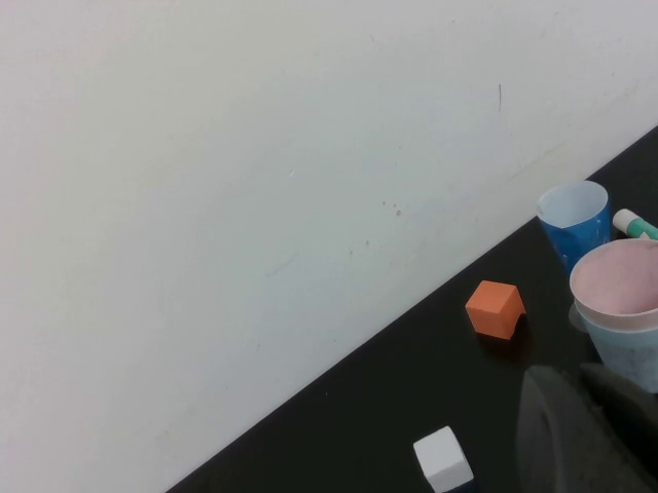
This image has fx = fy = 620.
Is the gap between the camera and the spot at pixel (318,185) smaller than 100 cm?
yes
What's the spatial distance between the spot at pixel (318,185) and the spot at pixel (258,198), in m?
I get 0.060 m.
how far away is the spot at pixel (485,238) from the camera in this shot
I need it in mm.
Roughly 716 mm.
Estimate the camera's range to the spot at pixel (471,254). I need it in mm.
Roughly 714 mm.
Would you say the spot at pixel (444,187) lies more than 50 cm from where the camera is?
yes
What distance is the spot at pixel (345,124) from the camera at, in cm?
About 57.6 cm.
